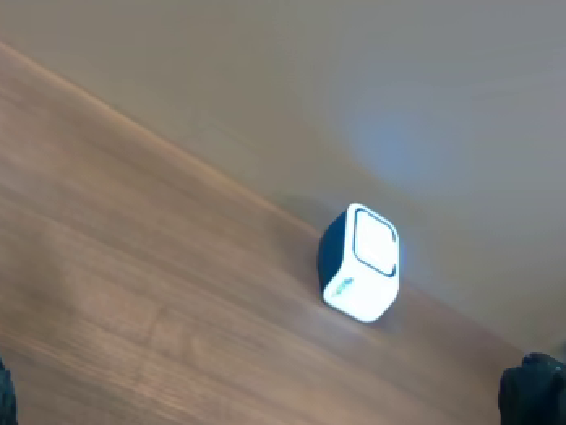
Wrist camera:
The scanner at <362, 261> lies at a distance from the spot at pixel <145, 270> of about ten inches.
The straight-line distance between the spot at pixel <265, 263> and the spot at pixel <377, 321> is seven inches.
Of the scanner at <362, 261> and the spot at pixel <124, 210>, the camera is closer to the spot at pixel <124, 210>.
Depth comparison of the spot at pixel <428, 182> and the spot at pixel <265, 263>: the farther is the spot at pixel <428, 182>.
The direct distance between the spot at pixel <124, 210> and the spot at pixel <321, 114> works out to eleven inches.
